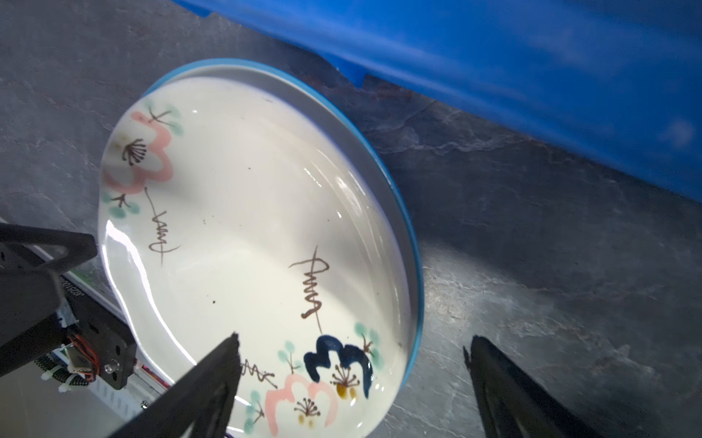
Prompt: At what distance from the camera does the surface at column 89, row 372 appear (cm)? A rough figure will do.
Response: It's 26 centimeters away.

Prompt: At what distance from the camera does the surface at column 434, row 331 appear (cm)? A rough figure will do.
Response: It's 15 centimeters away.

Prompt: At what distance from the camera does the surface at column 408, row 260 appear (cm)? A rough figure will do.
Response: It's 11 centimeters away.

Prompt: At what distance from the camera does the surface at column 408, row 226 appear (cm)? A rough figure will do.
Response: It's 11 centimeters away.

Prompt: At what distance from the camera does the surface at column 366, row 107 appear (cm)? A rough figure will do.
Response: It's 14 centimeters away.

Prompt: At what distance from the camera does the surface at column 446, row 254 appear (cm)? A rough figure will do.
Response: It's 14 centimeters away.

